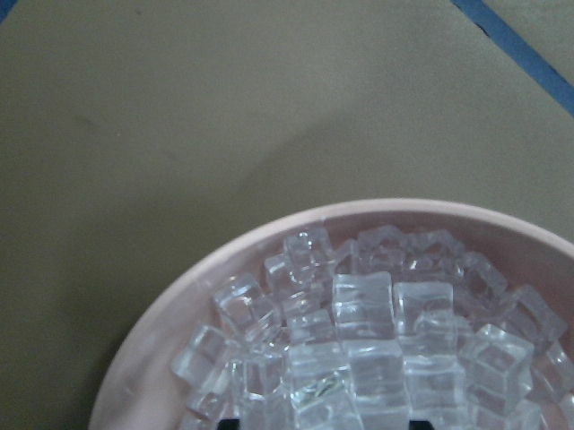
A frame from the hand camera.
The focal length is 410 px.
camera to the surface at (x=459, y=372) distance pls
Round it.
about 16 cm
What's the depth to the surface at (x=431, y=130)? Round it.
about 21 cm
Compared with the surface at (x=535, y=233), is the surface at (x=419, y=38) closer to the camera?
no
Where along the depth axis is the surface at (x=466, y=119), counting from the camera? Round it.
about 21 cm
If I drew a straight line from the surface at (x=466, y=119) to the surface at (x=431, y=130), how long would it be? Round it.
about 2 cm
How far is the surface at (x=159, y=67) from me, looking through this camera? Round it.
about 21 cm
